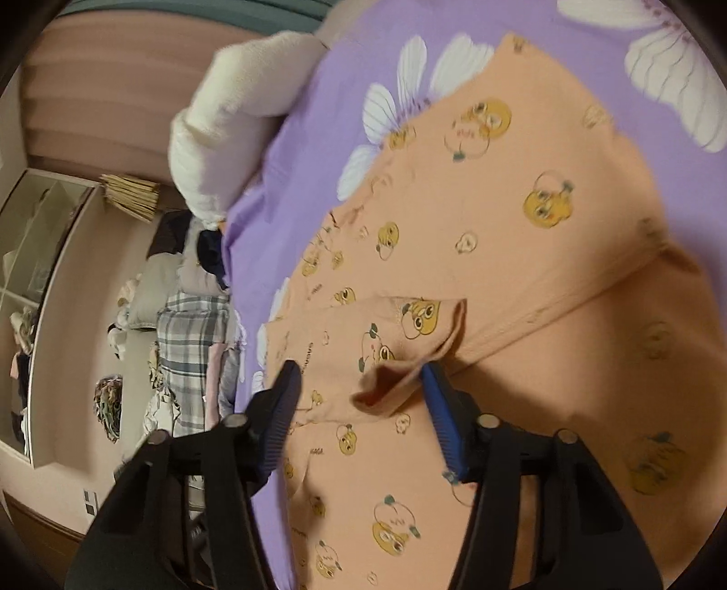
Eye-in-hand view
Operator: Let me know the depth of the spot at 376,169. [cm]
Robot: 23.6
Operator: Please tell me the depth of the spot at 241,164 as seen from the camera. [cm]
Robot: 43.2
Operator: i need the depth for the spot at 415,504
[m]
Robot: 0.120
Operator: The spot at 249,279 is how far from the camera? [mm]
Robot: 531
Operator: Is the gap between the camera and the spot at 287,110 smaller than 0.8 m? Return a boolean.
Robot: true
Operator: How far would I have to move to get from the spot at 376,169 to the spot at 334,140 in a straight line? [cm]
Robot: 13.6
